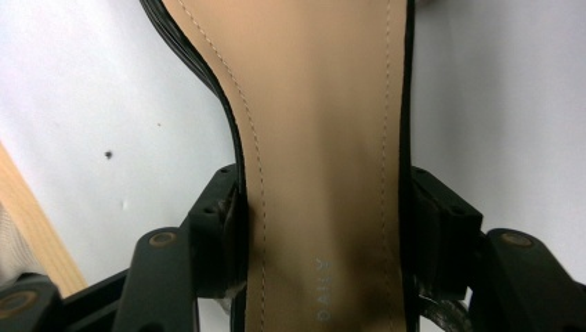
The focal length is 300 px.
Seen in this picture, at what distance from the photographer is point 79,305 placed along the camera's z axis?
60 millimetres

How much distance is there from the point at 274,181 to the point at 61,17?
3.61 inches

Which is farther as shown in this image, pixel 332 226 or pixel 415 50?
pixel 415 50

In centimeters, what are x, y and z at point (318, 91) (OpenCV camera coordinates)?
(0.7, -2.1, 8.5)

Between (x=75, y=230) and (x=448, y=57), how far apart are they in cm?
16.0

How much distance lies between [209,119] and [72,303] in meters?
0.069

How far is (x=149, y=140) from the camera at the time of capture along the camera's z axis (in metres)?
0.112

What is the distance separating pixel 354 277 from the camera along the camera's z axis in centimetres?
8.9

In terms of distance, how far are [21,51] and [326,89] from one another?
0.106m

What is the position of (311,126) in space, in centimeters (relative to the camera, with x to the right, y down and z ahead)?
(0.5, -1.0, 8.1)

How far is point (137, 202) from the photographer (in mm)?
119

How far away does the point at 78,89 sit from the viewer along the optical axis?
0.107m

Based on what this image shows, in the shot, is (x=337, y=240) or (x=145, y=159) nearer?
(x=337, y=240)

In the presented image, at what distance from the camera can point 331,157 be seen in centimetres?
8.7

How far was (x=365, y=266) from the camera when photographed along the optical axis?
8.3 centimetres

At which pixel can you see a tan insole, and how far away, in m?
(318, 139), 0.086 m

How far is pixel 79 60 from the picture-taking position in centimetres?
10.4
